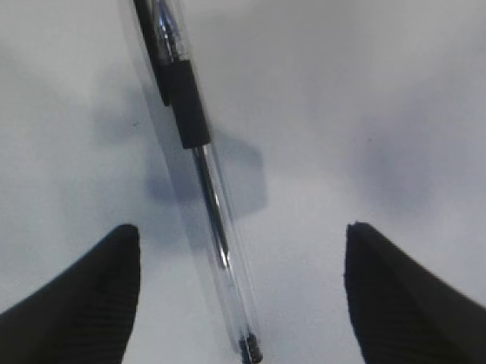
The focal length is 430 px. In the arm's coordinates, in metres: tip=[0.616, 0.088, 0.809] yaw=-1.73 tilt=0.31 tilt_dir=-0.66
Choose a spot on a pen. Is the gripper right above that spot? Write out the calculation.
Pen: at (192, 146)
Where the gripper would land: (227, 217)
Gap right in the picture ≈ -0.012 m
Gap up in the picture ≈ 0.026 m
Picture right, in the arm's axes = (cos(yaw), sin(yaw)) = (cos(-1.73), sin(-1.73)) = (-0.159, -0.987)
Picture up, in the arm's axes = (-sin(yaw), cos(yaw)) = (0.987, -0.159)
Move = gap right × picture right + gap up × picture up = -0.012 × (-0.159, -0.987) + 0.026 × (0.987, -0.159) = (0.028, 0.008) m
Target = tip + move = (0.616, 0.088) + (0.028, 0.008) = (0.644, 0.096) m
Length of the move = √(0.028² + 0.008²) = 0.029 m
Lined up (within 0.02 m)? 0.029 ≥ 0.02, so no
